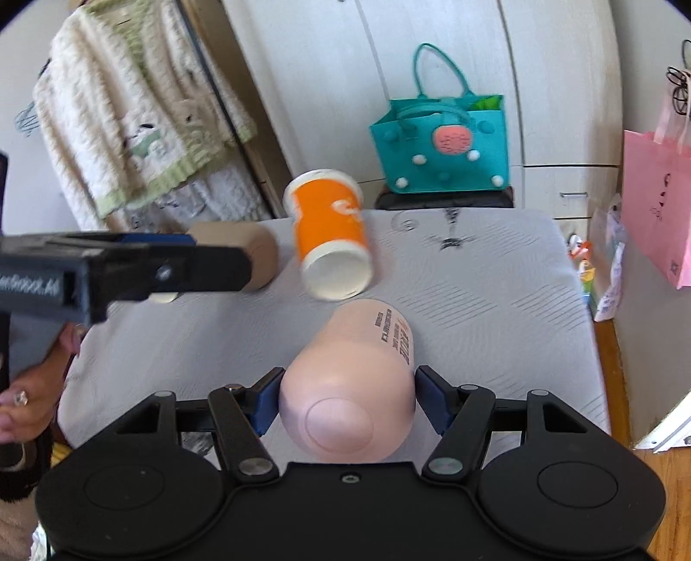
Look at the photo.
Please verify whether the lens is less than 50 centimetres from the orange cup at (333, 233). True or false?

true

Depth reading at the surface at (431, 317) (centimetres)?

Roughly 25.9 centimetres.

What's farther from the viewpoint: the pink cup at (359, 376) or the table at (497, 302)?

The more distant is the table.

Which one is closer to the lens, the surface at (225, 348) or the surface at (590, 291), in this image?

It looks like the surface at (225, 348) is nearer.

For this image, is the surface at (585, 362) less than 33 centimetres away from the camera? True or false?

true

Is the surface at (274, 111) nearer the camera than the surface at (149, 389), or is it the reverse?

Should be the surface at (149, 389).

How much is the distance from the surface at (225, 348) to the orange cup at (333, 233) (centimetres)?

Just about 15.2 centimetres.

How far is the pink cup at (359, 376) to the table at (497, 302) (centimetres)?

It's about 18.4 centimetres.

